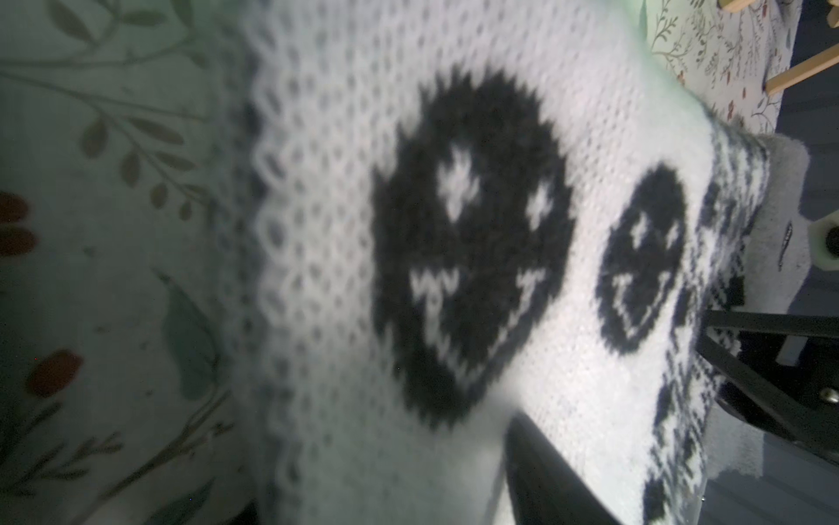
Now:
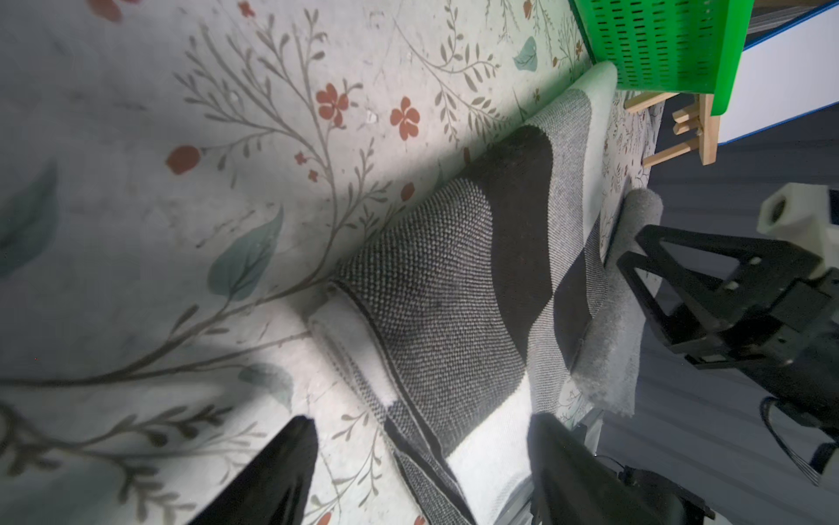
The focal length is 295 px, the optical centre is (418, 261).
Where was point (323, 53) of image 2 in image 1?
out of view
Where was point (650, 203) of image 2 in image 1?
[783, 157]
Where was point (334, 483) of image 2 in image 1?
out of view
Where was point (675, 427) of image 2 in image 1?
out of view
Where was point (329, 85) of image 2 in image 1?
out of view
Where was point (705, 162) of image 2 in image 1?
out of view
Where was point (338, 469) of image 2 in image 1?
out of view
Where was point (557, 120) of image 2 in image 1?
hidden
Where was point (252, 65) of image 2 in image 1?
out of view
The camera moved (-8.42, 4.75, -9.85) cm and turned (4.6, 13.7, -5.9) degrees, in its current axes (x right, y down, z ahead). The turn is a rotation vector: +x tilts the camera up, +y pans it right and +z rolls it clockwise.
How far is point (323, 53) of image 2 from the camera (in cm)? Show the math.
Match in image 1: out of view, so can't triangulate
Depth ≈ 10.0 cm
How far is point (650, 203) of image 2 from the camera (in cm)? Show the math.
Match in image 1: (783, 157)
Lens distortion: small
Corrected for the turn = (783, 157) rotated by (-4.6, -13.7, 5.9) degrees = (644, 228)
Disparity in y = 228 − 203 = 25 px
Pixels from centre = 228 − 261 = -33 px
Depth = (focal length × move down − pixels from centre × move ahead) ÷ disparity = (295 × 4.75 − (-33) × (-9.85)) ÷ 25 = (1401.25 − 325.05) ÷ 25 = 1076.2 ÷ 25 = 43.0 cm
